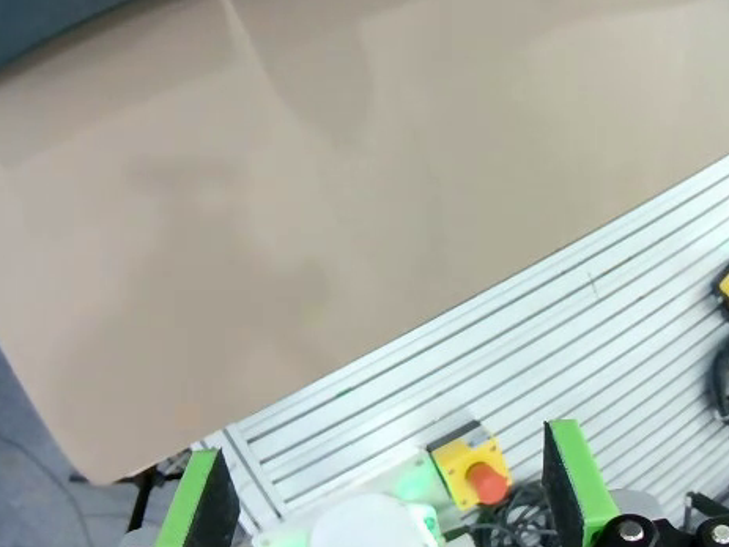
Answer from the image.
Operator: camera to the tan table at x=344, y=166 distance pls
Robot: 46.8 cm.
Operator: camera to the surface at x=521, y=185 distance pls
Robot: 50.6 cm.
Operator: camera to the surface at x=265, y=123 distance pls
Robot: 44.9 cm.
Operator: camera to the surface at x=2, y=35 distance pls
Robot: 32.9 cm.
Operator: camera to the surface at x=540, y=287 distance pls
Robot: 68.2 cm.
Operator: camera to the surface at x=418, y=128 distance pls
Robot: 47.7 cm.
